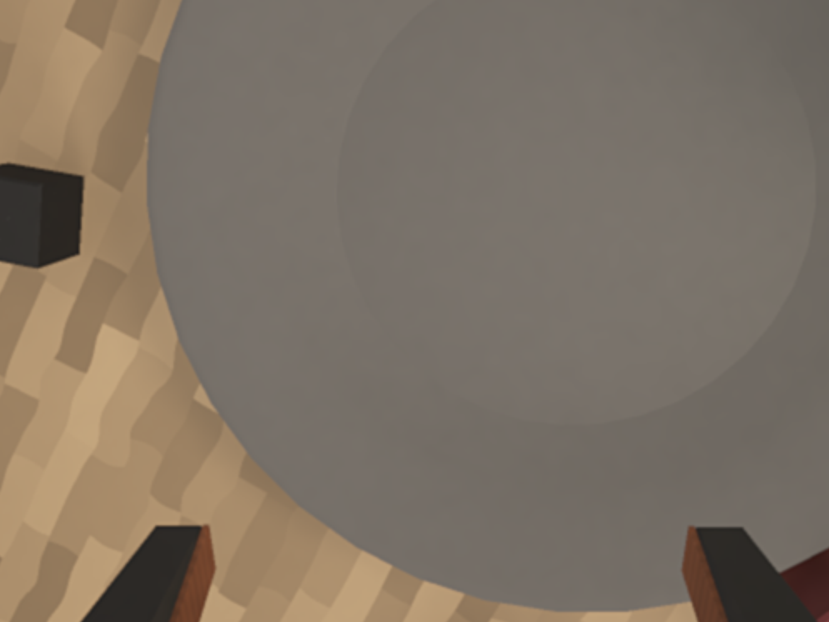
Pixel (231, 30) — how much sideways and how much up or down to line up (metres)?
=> 0.058 to the left; 0.026 up
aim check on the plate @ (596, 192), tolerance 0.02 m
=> no
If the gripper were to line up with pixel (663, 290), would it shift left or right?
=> right
